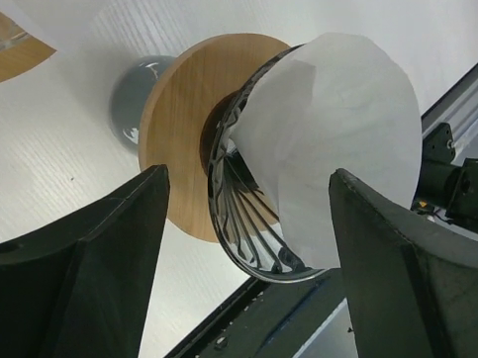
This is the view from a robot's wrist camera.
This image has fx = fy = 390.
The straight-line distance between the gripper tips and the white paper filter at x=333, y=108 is 4.4 cm.
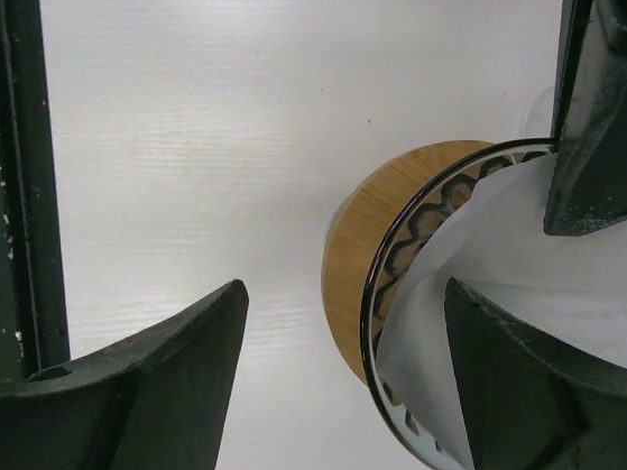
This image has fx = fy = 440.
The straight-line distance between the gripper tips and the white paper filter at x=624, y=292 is 9.3 cm.
